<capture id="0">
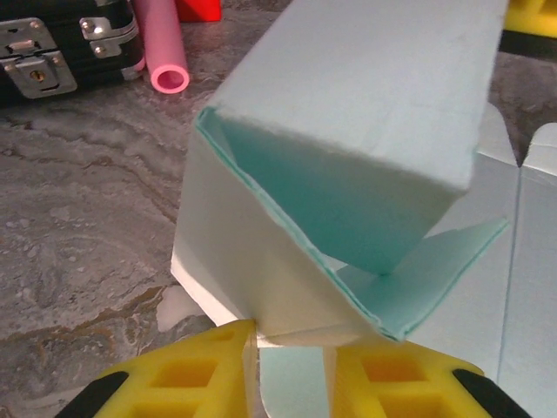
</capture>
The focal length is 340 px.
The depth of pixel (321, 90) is 55 mm.
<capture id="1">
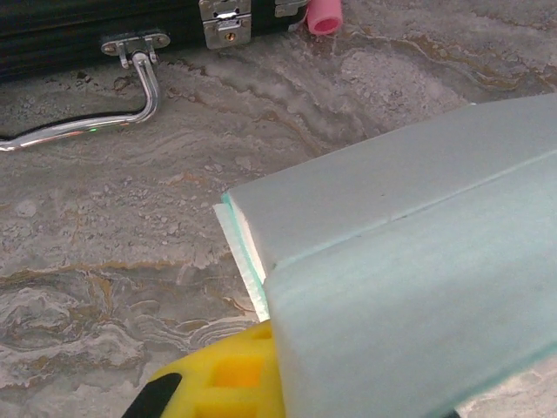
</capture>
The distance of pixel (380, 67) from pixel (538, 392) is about 225 mm.
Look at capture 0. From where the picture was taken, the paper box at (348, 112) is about 53 mm away.
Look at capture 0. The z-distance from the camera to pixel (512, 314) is 155 mm.
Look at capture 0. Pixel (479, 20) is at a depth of 60 mm.
